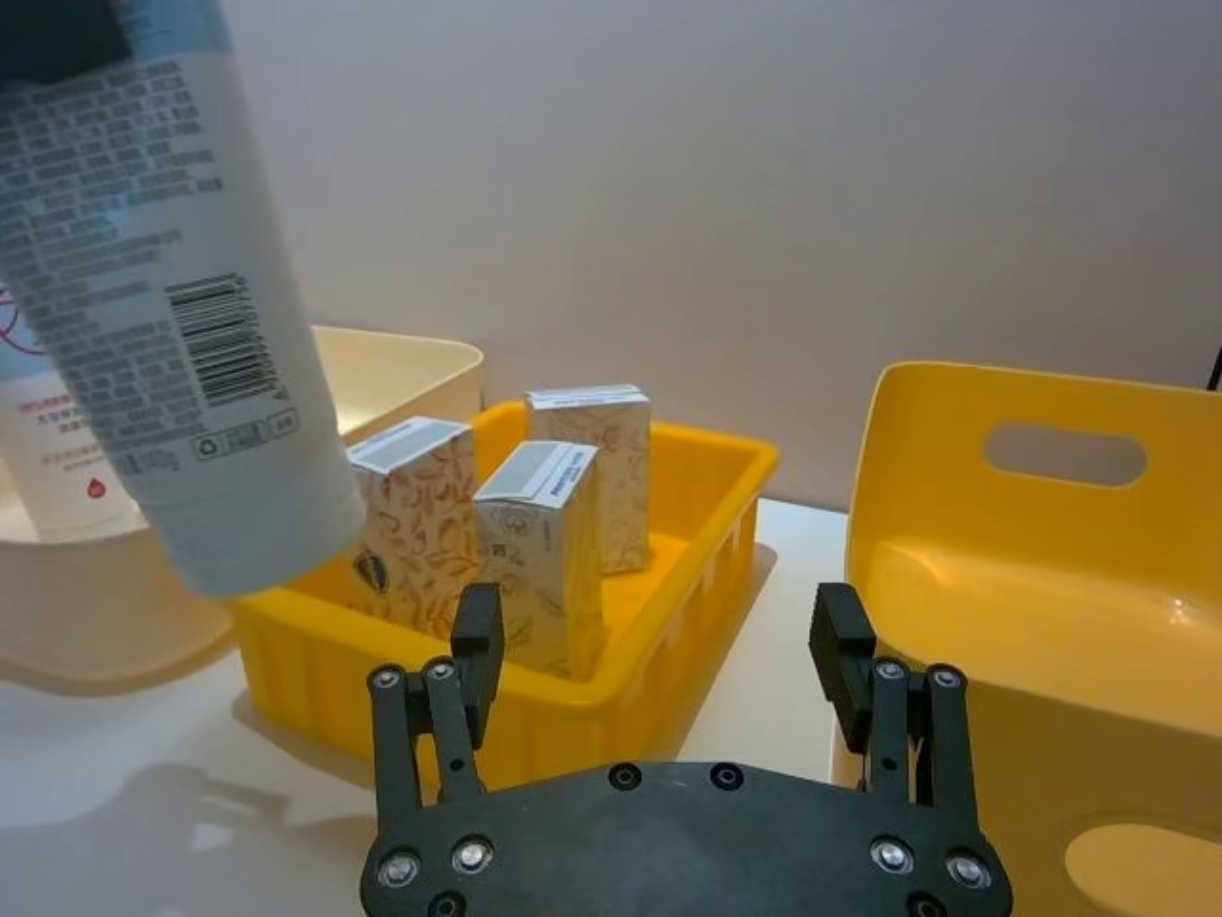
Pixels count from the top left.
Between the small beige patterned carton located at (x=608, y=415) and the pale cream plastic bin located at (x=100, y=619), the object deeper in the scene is the small beige patterned carton.
